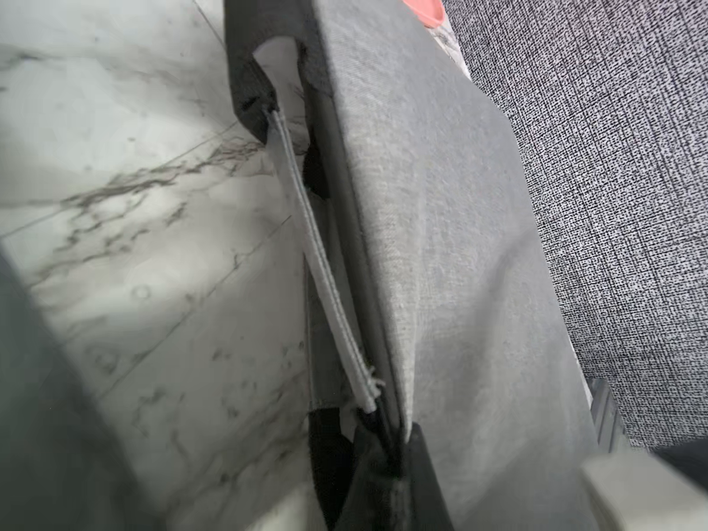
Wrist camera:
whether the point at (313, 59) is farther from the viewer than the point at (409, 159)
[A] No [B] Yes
A
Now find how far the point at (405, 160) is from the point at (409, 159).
4 millimetres.
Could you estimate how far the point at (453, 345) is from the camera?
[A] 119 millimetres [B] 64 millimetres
A
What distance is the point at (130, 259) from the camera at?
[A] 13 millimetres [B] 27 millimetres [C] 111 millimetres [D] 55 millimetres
C
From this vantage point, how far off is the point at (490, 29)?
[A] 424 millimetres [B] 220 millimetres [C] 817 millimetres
A
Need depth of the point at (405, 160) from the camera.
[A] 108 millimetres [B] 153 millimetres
A
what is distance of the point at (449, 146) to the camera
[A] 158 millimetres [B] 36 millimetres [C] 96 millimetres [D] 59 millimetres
A
